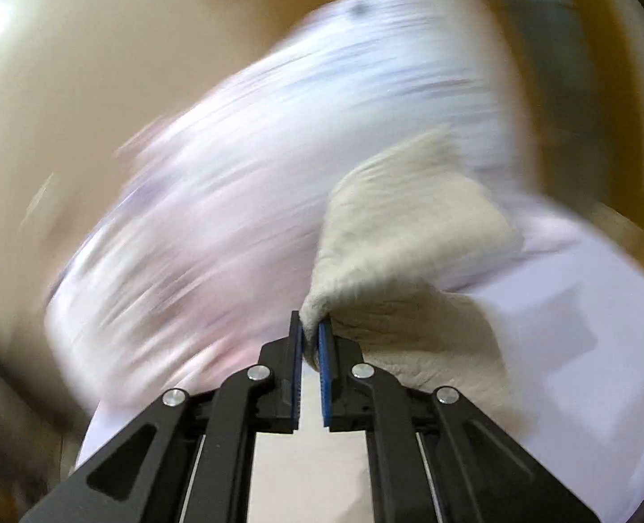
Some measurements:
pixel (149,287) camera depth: 34.9 centimeters
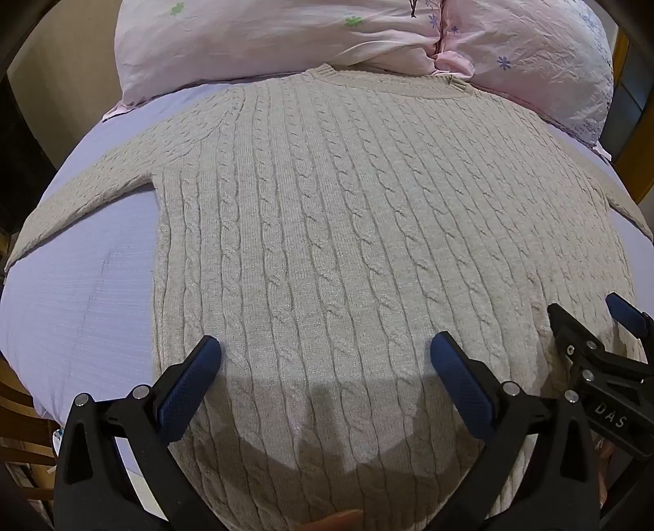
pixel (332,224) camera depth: 14.4 centimeters
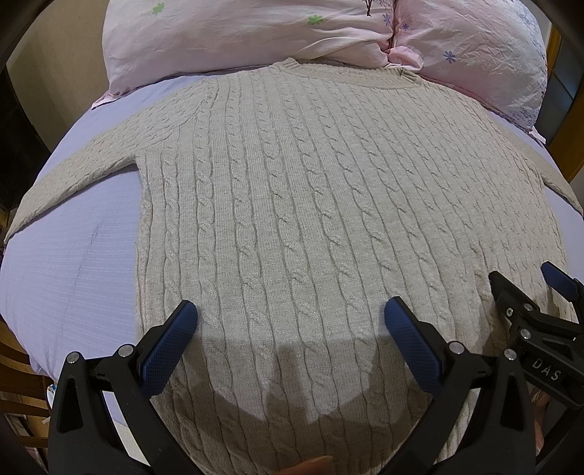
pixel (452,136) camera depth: 18.7 centimeters
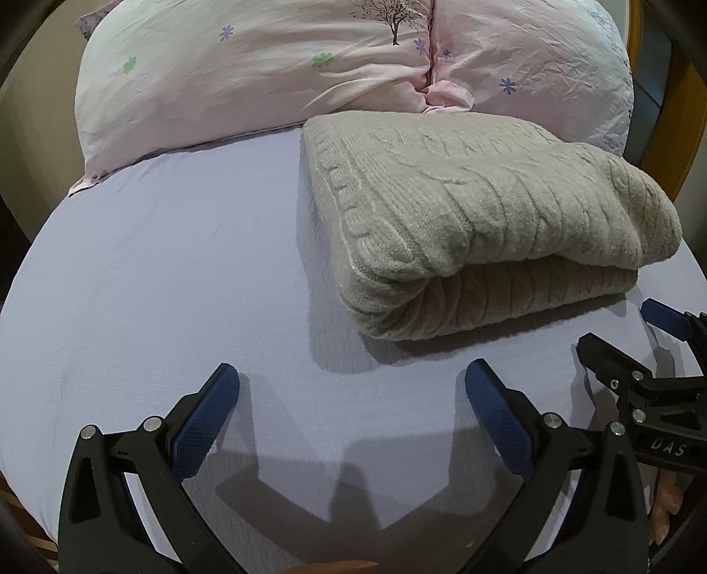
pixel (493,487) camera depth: 8.6 centimeters
